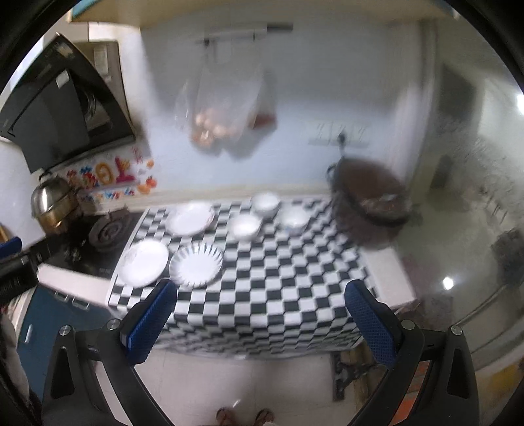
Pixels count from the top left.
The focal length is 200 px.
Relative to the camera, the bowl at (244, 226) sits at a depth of 701mm.
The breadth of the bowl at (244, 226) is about 112mm.
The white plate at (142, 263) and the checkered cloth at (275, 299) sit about 473mm from each other.
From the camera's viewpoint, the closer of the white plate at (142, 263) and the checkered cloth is the checkered cloth.
